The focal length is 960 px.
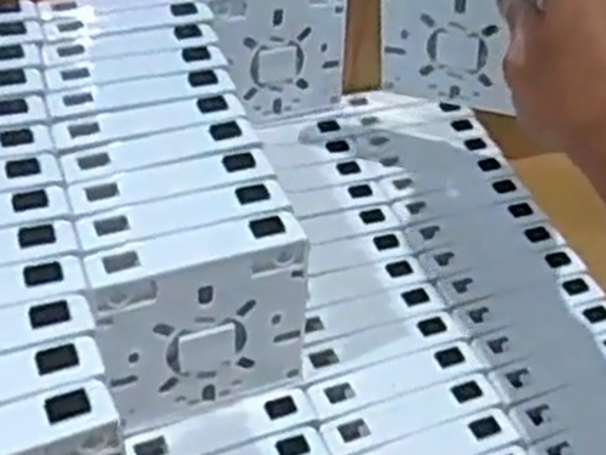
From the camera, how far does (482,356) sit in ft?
1.497

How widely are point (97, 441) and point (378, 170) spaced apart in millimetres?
291

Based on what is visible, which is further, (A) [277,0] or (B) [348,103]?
(B) [348,103]

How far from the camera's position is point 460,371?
449mm

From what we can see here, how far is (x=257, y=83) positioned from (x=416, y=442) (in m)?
0.250

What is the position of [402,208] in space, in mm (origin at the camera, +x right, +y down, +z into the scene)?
(56, -11, 538)

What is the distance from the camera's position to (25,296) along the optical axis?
1.145ft

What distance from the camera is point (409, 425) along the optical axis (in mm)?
426

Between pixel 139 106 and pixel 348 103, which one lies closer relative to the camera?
pixel 139 106

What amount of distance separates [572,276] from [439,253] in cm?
7.2

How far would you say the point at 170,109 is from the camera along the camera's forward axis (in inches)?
17.36

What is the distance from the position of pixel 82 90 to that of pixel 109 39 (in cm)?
4.9

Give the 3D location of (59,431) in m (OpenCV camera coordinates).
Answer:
(-0.075, 0.063, 0.307)

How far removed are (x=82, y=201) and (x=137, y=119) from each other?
2.28 inches

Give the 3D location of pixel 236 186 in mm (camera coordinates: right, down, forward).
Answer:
(-27, -17, 403)

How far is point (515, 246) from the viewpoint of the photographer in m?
0.518

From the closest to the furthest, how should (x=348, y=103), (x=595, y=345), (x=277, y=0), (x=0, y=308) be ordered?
(x=0, y=308) → (x=595, y=345) → (x=277, y=0) → (x=348, y=103)

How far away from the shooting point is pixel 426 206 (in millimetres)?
541

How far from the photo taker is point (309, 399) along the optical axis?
1.417 ft

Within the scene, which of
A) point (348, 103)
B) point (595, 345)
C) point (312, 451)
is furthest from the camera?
point (348, 103)

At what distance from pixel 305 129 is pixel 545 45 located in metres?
0.202

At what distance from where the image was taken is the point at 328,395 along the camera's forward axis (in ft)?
1.432
